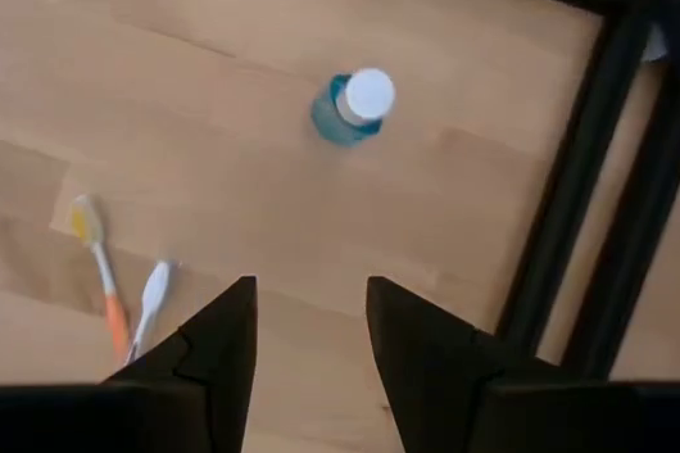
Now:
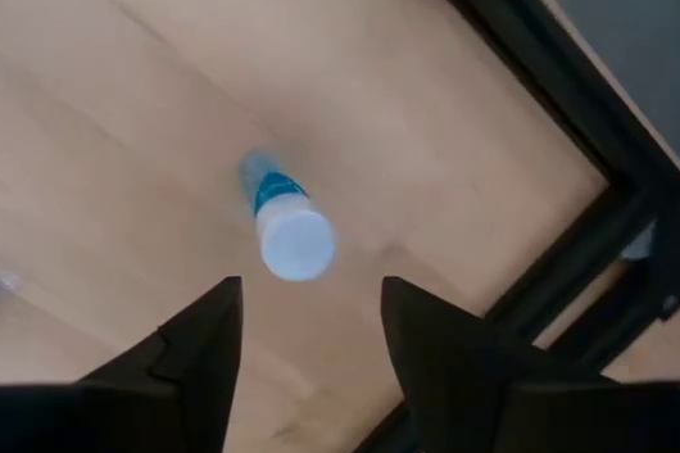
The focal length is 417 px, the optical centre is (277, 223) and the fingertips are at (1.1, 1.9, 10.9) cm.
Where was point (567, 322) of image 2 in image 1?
[635, 138]
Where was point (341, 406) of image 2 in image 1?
[467, 286]
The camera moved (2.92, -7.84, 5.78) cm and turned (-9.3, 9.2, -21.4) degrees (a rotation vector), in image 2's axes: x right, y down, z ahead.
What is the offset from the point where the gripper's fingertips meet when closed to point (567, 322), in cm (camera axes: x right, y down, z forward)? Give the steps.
Match in image 1: (635, 138)
Lens distortion: small
With the camera's turn undone = (635, 138) rotated by (9.3, -9.2, 21.4) degrees = (555, 195)
Parallax in y = 195 - 322 = -127 px
Pixels from centre = 195 - 223 = -28 px
Depth = (focal length * move down - pixels from centre * move ahead) / parallax = (417 * (-7.84) - (-28) * 5.78) / (-127) = (-3269.28 - (-161.84)) / (-127) = -3107.44 / (-127) = 24.5 cm
Right of the camera ~ 17.2 cm
Down from the camera ~ 5.9 cm
From the fingertips = (right, down, depth) - fingertips = (17.2, 5.9, 24.5) - (1.1, 1.9, 10.9) = (16.1, 4.0, 13.6) cm
Between the fingers? no
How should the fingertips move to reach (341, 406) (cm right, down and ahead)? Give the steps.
Match in image 1: (467, 286)
Lens distortion: small
With the camera's turn undone = (467, 286) rotated by (9.3, -9.2, 21.4) degrees = (368, 266)
Parallax in y = 266 - 406 = -140 px
Pixels from centre = 266 - 223 = 43 px
Depth = (focal length * move down - pixels from centre * move ahead) / parallax = (417 * (-7.84) - 43 * 5.78) / (-140) = (-3269.28 - 248.54) / (-140) = -3517.82 / (-140) = 25.1 cm
Right of the camera = (x - centre x) * depth / focal length = (341 - 277) * 25.1 / 417 = 3.9 cm
Down from the camera = (y - centre y) * depth / focal length = (406 - 223) * 25.1 / 417 = 11.0 cm
From the fingertips = (right, down, depth) - fingertips = (3.9, 11.0, 25.1) - (1.1, 1.9, 10.9) = (2.8, 9.1, 14.2) cm
Between the fingers? no
